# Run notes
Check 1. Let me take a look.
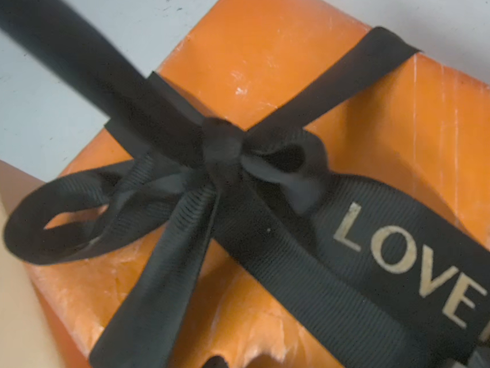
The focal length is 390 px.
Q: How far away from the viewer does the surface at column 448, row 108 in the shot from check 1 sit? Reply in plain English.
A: From the lens, the surface at column 448, row 108 in the shot from check 1 is about 0.103 meters away.
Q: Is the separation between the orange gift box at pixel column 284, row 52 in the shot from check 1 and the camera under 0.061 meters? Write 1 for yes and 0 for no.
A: 0
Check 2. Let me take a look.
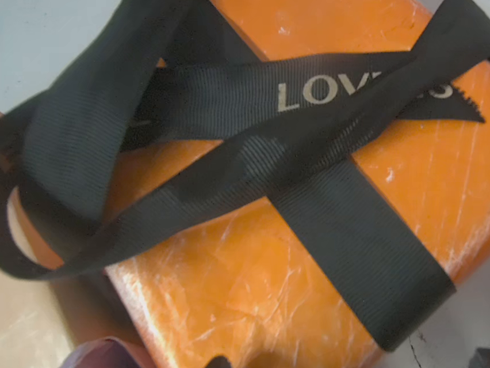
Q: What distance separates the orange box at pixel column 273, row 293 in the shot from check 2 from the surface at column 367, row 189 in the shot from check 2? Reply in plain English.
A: Measured point to point, the orange box at pixel column 273, row 293 in the shot from check 2 and the surface at column 367, row 189 in the shot from check 2 are 0.038 meters apart.
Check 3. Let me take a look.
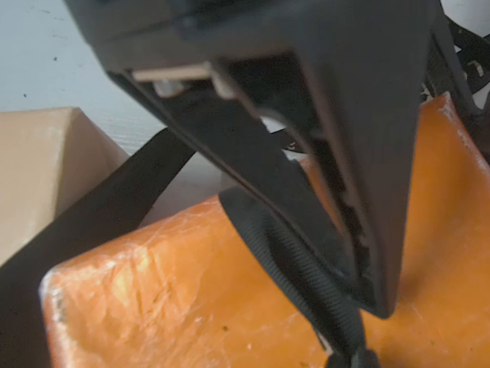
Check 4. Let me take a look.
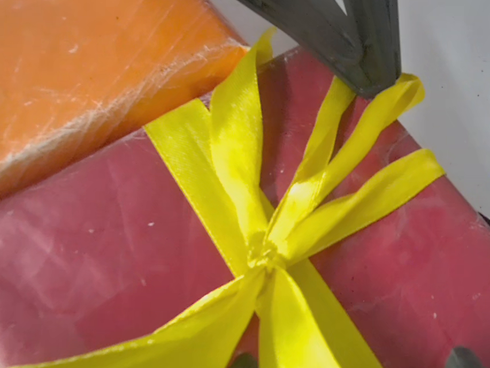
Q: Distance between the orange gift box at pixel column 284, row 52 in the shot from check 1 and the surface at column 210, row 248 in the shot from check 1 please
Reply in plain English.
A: Straight-line distance, the orange gift box at pixel column 284, row 52 in the shot from check 1 to the surface at column 210, row 248 in the shot from check 1: 0.072 meters.
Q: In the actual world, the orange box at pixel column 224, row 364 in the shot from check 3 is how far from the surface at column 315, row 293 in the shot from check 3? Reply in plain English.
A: Going straight from the orange box at pixel column 224, row 364 in the shot from check 3 to the surface at column 315, row 293 in the shot from check 3 covers 0.025 meters.
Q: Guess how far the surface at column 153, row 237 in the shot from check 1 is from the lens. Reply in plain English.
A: In camera coordinates, the surface at column 153, row 237 in the shot from check 1 has a depth of 0.119 meters.
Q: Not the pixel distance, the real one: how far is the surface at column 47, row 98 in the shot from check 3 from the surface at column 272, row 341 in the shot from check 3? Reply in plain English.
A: The real-world distance between the surface at column 47, row 98 in the shot from check 3 and the surface at column 272, row 341 in the shot from check 3 is approximately 0.190 meters.
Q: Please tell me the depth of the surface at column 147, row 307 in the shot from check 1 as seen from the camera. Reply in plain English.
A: Looking through the camera, the surface at column 147, row 307 in the shot from check 1 is about 0.099 meters away.
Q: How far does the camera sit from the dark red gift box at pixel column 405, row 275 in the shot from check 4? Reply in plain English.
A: The depth at the dark red gift box at pixel column 405, row 275 in the shot from check 4 is 0.108 meters.
